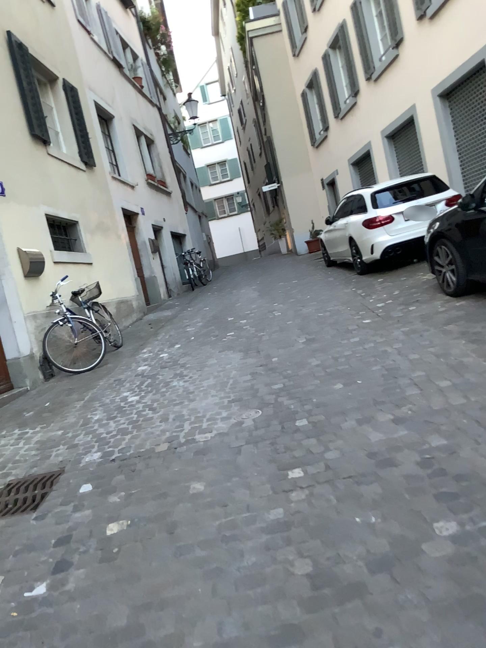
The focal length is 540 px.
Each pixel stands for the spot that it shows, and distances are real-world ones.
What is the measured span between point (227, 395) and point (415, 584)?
2433mm

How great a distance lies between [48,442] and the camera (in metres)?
3.86

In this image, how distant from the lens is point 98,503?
2809 millimetres

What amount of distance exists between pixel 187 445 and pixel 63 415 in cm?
157

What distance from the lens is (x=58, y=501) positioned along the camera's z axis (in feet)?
9.66

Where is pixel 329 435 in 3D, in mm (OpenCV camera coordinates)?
(490, 665, 3008)

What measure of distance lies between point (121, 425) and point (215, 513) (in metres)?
1.62

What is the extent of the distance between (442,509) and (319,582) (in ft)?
1.96

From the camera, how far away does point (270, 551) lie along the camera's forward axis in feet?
6.92

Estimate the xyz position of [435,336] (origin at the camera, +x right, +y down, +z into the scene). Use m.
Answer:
(1.57, 0.16, 4.34)

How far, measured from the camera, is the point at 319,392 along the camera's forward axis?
370 centimetres

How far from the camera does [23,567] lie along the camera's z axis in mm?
2391

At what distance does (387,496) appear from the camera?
2293mm

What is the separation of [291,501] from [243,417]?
1158 millimetres

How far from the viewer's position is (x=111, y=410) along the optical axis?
14.1ft

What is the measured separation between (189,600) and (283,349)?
318cm

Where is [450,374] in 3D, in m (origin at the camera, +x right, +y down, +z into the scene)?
(1.35, 0.37, 3.47)

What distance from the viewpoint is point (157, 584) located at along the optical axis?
6.81 ft
